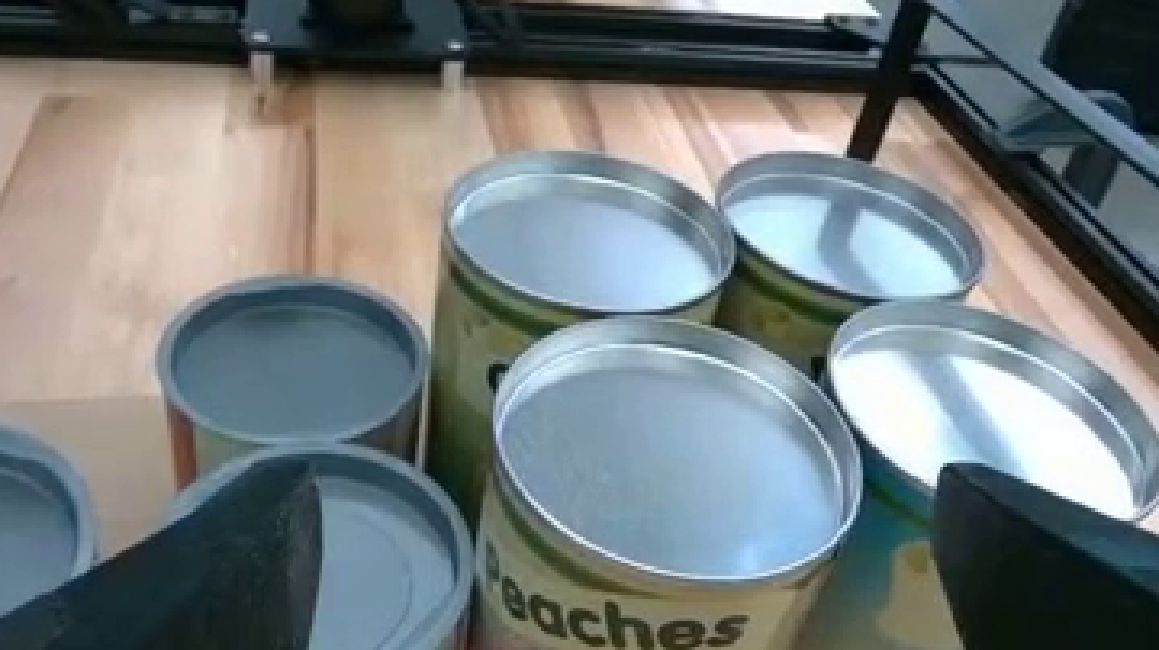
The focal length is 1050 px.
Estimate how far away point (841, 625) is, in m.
0.21
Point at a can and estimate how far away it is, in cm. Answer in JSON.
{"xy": [677, 461], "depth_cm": 18.9}
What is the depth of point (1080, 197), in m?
0.57
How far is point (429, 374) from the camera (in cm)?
26.4
